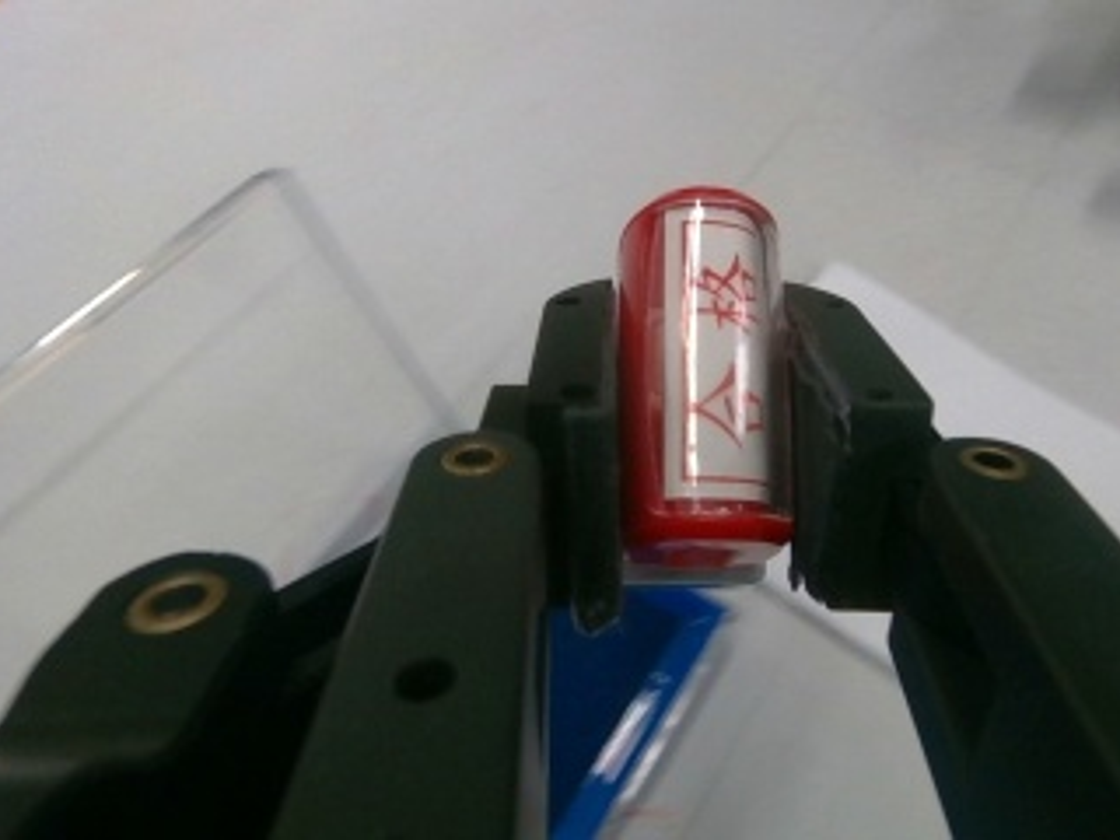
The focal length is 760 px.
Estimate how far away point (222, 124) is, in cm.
27.8
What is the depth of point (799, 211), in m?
0.272
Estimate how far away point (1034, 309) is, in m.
0.255
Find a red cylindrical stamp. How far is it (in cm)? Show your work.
Pixel: (705, 407)
Opposite edges: (705, 187), (705, 579)
Span in the image = 579 − 187 = 392 px
Physical span ≈ 5.4 cm
Distance = focal length × physical span / span in the image = 760 × 5.4 / 392 = 10.5 cm
